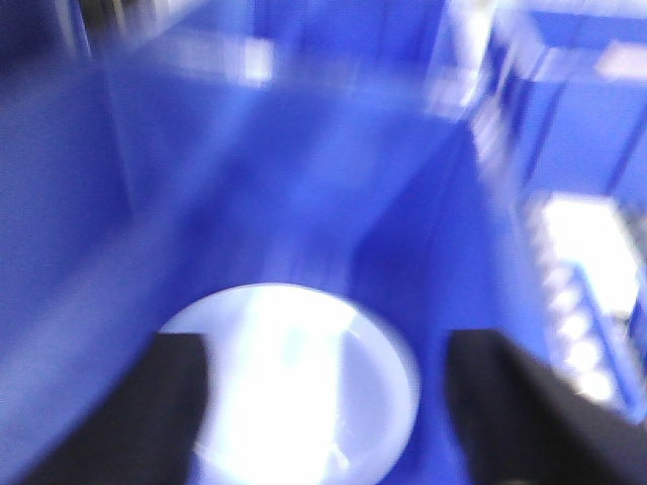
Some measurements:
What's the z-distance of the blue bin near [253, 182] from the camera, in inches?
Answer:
18.8 inches
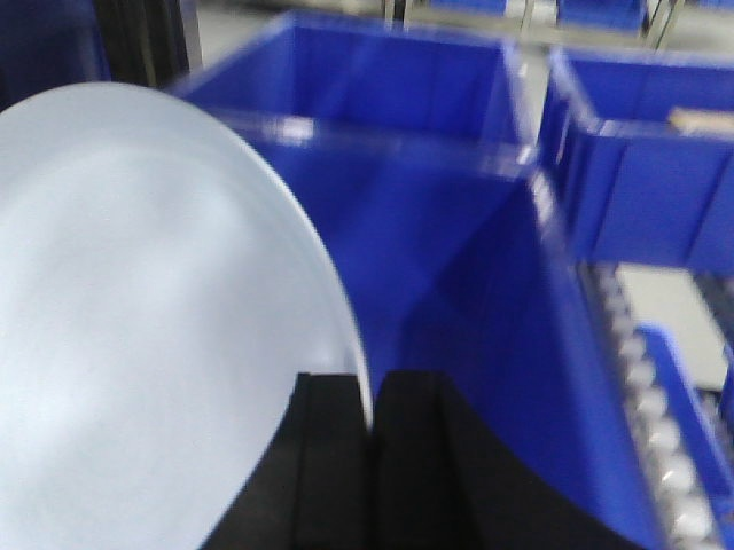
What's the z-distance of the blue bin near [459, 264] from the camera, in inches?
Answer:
20.4 inches
